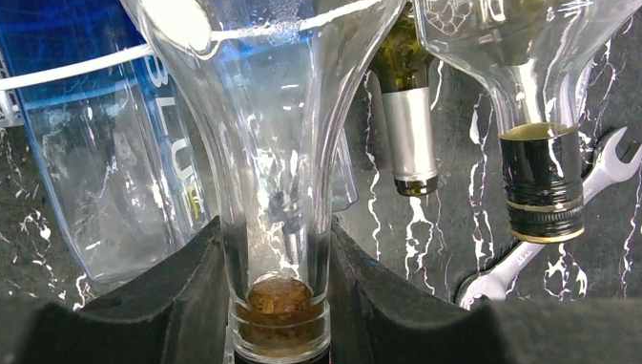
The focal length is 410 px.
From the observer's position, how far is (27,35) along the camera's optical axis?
0.211 meters

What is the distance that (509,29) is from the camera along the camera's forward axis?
0.480 feet

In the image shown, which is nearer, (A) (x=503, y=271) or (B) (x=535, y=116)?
(B) (x=535, y=116)

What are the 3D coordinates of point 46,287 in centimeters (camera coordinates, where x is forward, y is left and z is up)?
(24.5, 17.4, -6.7)

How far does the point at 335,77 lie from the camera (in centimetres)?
10.4

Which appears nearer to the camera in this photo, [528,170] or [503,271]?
[528,170]

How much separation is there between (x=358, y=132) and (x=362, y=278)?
220 millimetres

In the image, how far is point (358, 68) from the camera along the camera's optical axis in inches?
4.23

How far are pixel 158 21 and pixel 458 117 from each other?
279 mm

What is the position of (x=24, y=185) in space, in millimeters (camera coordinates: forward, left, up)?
(232, 179, -2)

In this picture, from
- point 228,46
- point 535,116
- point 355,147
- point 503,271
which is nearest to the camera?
point 228,46

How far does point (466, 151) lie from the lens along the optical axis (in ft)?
1.114

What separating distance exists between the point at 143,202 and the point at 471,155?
258 mm

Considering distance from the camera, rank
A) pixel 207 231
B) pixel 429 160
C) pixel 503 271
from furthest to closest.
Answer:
pixel 503 271
pixel 429 160
pixel 207 231

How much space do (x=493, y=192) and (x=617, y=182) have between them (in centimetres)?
13.9

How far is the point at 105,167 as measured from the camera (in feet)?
0.587

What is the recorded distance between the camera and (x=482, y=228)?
1.171 feet

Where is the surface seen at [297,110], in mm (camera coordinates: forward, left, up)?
(103, 6, 18)

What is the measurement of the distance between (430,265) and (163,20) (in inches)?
11.81

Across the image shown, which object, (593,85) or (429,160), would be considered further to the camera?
(593,85)

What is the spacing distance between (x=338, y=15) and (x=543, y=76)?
0.098 m

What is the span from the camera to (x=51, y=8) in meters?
0.218

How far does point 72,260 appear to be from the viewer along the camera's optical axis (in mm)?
248
